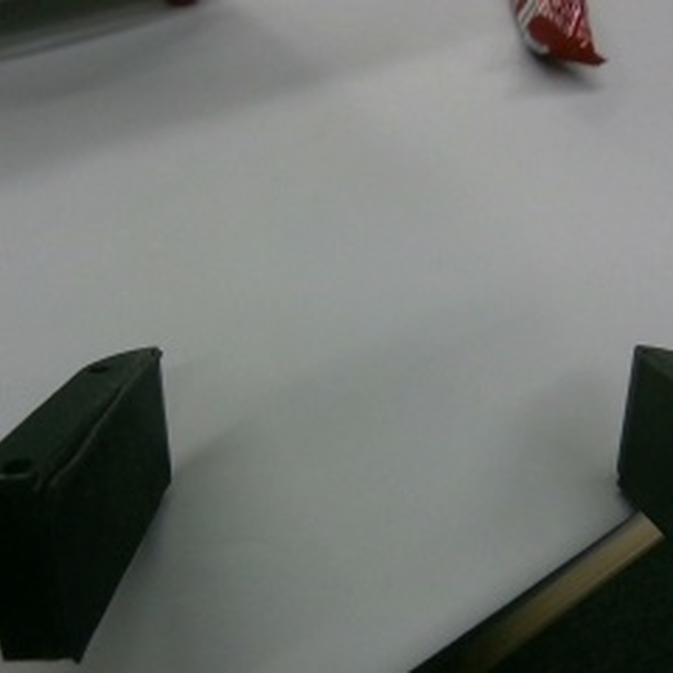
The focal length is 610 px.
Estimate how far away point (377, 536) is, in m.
0.10
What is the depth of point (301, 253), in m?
0.14
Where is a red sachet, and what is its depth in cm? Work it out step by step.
Location: (567, 40)
Endpoints: (522, 32), (590, 32)
Size in the image = 590 - 522 = 68 px
Actual size ≈ 1.9 cm
Depth = focal length * actual size / size in the image = 610 * 1.9 / 68 = 17.0 cm
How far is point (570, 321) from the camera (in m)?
0.13
